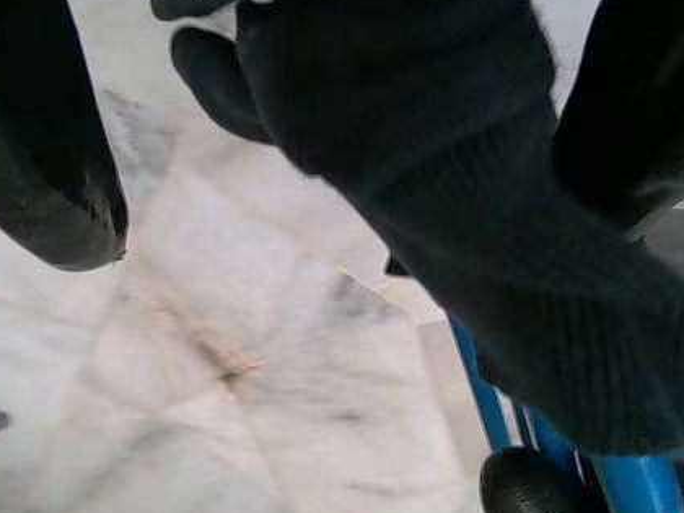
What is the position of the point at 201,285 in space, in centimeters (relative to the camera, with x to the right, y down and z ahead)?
(-18.8, 3.9, 86.7)

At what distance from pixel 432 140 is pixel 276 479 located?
0.947 metres

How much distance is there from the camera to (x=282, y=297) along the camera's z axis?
2.920 feet

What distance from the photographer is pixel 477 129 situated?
63 millimetres

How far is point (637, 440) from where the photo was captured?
65 millimetres

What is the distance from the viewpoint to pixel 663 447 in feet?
0.213

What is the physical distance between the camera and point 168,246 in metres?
0.846

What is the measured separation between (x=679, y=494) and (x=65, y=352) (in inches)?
34.05

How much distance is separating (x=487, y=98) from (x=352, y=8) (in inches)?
0.62

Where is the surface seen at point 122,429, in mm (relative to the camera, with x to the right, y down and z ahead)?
(-305, 240, 891)

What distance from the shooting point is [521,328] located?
0.066m

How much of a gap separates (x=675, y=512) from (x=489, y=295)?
71 millimetres

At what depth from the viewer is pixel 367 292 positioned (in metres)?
0.905

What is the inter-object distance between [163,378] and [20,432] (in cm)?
21.1

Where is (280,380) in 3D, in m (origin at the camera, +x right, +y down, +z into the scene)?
(-0.086, 0.173, 0.914)

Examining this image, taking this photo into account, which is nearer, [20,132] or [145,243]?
[20,132]

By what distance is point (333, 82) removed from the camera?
0.066 m

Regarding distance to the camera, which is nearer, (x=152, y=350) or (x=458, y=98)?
(x=458, y=98)

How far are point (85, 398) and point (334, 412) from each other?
0.347 metres

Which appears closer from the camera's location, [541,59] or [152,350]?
[541,59]

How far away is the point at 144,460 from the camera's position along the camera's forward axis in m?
0.905
